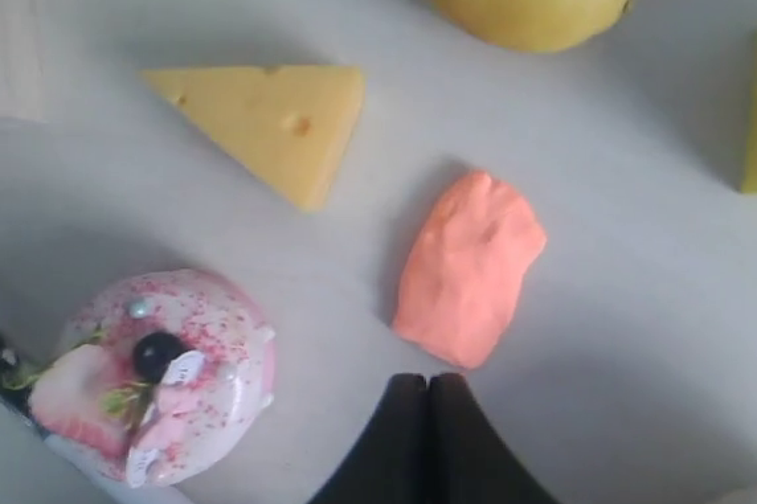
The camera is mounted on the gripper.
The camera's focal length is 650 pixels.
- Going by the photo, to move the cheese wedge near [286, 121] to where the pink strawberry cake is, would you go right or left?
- left
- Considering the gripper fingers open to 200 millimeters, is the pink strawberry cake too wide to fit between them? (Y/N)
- N
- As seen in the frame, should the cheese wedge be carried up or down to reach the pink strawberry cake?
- down
